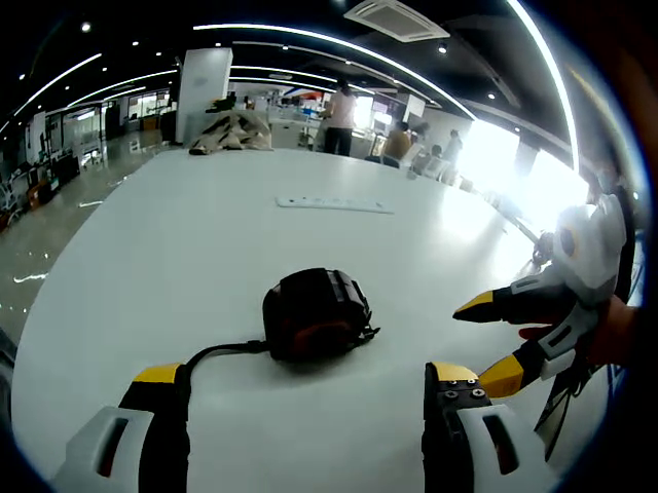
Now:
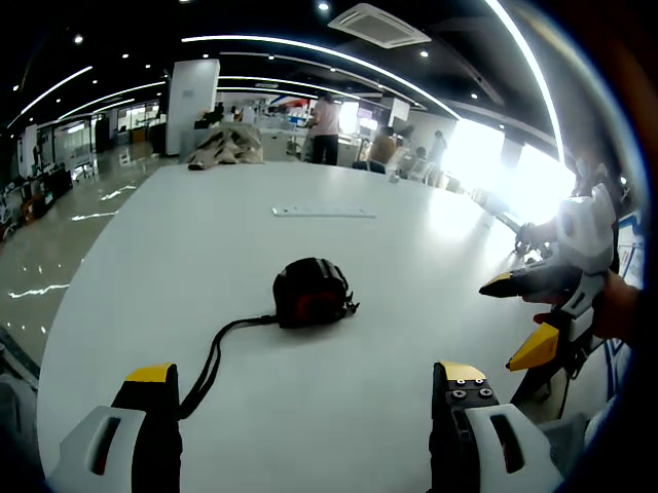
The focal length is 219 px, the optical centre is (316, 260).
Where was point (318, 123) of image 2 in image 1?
[331, 116]
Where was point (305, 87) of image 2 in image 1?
[320, 80]
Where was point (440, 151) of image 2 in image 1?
[455, 150]
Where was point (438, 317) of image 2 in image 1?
[466, 342]
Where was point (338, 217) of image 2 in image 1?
[353, 211]
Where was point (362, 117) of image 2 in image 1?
[377, 111]
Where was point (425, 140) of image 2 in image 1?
[440, 138]
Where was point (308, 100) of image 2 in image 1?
[323, 93]
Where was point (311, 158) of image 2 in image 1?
[322, 150]
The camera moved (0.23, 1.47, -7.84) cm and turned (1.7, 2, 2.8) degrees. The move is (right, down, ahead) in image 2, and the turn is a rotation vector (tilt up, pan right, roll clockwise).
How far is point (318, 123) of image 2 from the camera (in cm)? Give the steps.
Match in image 1: (331, 116)
Lens distortion: too large to triangulate
Depth by eye ~ 252.4 cm
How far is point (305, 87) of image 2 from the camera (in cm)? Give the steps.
Match in image 1: (320, 80)
Lens distortion: too large to triangulate
Depth by eye ~ 515.4 cm
